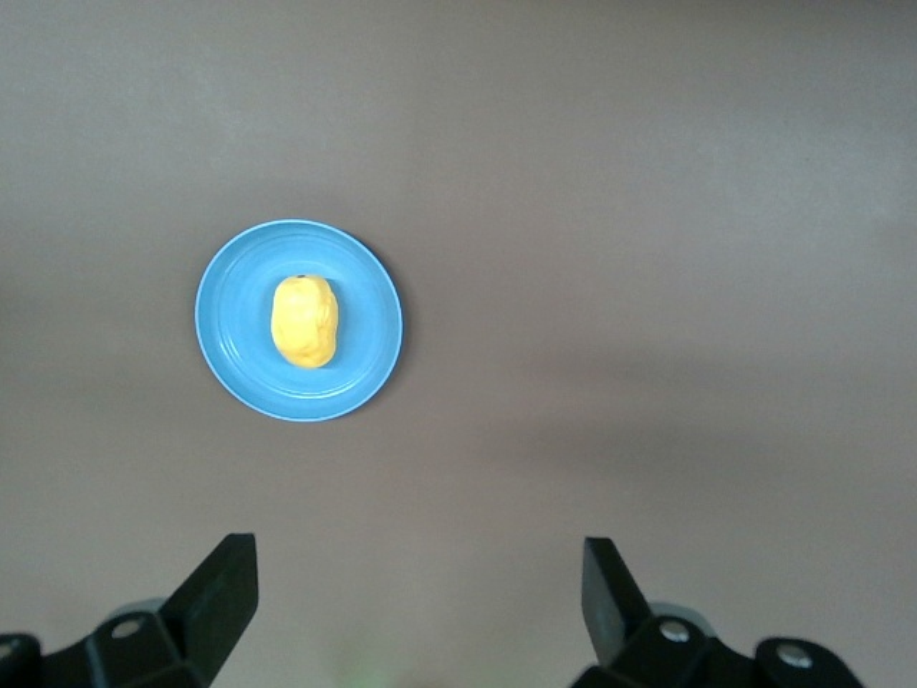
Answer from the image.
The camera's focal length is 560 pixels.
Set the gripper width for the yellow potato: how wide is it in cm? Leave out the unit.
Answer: 5.9
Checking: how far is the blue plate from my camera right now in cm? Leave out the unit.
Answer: 53.3
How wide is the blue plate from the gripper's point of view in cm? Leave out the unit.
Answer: 19.9
